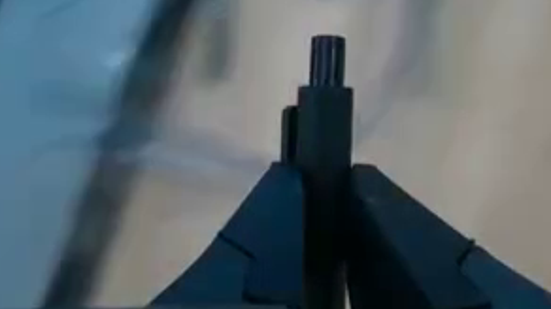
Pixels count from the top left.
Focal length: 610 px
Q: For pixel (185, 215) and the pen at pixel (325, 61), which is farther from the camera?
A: Pixel (185, 215).
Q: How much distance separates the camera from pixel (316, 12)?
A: ~0.340 metres.
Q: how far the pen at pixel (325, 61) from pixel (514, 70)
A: ~0.218 metres.
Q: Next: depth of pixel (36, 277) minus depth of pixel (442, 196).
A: ~0.076 metres.
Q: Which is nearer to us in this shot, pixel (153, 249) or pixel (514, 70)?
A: Pixel (514, 70).
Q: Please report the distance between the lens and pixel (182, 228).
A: ~0.343 metres.
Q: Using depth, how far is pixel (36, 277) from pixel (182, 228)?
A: ~0.099 metres.
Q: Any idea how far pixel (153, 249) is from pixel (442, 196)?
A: ~0.159 metres.
